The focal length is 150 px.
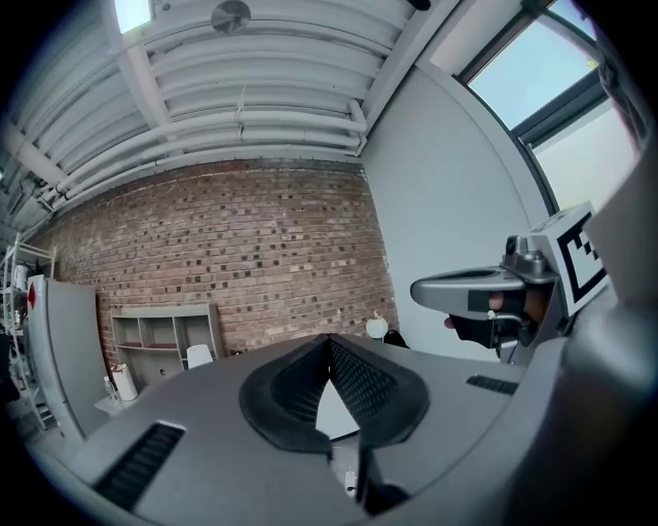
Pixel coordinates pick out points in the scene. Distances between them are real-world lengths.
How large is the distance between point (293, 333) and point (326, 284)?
417mm

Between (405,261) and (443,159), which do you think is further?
(405,261)

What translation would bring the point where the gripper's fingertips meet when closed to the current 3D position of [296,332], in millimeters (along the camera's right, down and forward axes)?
(-228, 429, 889)

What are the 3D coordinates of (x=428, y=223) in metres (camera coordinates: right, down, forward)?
(0.684, -0.267, 0.950)

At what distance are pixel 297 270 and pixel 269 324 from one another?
412mm

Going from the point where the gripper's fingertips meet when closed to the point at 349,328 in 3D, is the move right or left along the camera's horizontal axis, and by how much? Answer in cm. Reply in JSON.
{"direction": "right", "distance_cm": 14.4}

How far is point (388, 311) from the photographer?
48.75 inches

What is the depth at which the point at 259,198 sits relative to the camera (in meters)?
1.10

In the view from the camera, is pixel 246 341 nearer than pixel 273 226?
Yes

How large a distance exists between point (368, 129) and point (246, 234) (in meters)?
1.46

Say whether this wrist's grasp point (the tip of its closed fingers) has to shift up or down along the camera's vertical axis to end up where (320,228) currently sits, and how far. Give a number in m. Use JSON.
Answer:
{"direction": "up", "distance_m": 0.316}

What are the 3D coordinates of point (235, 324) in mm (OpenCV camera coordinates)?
(-608, 407, 891)

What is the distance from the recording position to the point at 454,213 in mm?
768

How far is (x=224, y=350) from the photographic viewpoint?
32.68 inches

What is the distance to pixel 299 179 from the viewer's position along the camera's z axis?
1.23m

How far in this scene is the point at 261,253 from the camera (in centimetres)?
102.9

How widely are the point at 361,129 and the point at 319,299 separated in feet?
4.49

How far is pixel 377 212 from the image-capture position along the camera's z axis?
139.6 cm

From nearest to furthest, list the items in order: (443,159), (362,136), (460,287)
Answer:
(460,287)
(443,159)
(362,136)

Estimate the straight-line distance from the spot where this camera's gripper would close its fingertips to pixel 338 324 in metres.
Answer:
1.07

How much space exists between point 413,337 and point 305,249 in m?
1.12

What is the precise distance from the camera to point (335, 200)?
129.1cm

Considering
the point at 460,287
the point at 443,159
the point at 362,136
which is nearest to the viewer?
the point at 460,287

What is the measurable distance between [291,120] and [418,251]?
1.30 meters

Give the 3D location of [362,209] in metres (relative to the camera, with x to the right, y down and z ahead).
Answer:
(0.306, -0.485, 1.359)

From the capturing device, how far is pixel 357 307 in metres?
1.16

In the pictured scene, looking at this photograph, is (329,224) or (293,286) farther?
(329,224)
